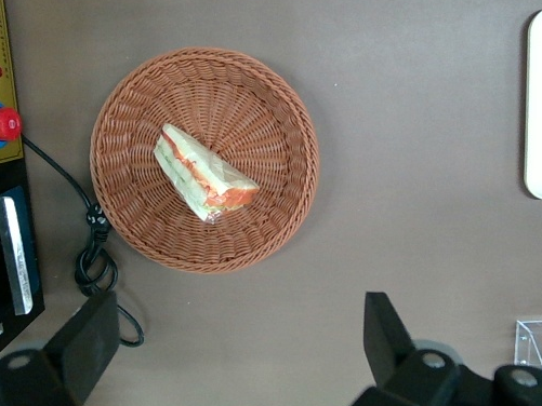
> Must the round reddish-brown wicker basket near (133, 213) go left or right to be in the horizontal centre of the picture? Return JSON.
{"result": "right"}
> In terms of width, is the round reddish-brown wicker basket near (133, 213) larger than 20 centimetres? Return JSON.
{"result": true}
